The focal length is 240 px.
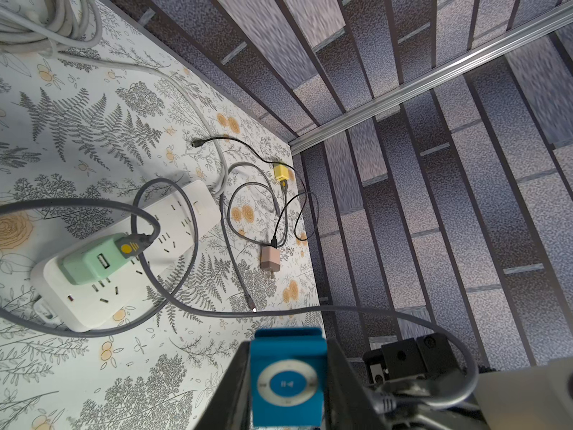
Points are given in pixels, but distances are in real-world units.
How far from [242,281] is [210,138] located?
0.871 feet

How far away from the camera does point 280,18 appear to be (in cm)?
47.4

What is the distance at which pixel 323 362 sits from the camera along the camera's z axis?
0.272 feet

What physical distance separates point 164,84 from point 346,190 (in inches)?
22.40

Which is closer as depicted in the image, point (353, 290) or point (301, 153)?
point (353, 290)

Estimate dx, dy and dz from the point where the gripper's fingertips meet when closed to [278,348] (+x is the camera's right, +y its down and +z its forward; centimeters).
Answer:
(-0.2, -0.8, -1.5)

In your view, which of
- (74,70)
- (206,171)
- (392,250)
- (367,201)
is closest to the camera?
(74,70)

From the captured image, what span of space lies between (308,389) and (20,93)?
362 mm

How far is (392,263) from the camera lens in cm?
69.0

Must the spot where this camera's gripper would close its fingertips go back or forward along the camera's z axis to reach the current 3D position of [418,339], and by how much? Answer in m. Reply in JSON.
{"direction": "forward", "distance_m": 0.095}

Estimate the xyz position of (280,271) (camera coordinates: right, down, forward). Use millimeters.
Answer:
(-12, 126, 580)

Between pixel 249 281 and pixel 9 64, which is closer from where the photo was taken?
pixel 9 64

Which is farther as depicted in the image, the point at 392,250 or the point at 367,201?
the point at 367,201

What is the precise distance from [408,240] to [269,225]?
393mm

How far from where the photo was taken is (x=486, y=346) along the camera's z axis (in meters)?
0.57

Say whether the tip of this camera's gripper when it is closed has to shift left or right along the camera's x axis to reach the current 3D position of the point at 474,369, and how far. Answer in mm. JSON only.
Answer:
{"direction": "right", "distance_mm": 111}

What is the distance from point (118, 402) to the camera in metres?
0.25

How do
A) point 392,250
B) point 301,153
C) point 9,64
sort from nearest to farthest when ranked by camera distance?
point 9,64
point 392,250
point 301,153

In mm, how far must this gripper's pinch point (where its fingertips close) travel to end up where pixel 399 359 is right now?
143

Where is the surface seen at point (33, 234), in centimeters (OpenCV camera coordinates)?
(-23.6, 1.7, 22.4)

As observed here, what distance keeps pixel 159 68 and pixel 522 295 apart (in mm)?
863

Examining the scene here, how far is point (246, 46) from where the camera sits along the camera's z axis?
1.680 feet

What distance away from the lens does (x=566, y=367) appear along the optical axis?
13.1 cm

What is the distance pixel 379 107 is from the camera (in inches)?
29.65

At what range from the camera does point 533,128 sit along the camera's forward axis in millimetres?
576

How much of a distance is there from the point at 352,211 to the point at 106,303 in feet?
2.18

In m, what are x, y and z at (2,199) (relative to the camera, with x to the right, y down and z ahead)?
(-0.251, -0.013, 0.212)
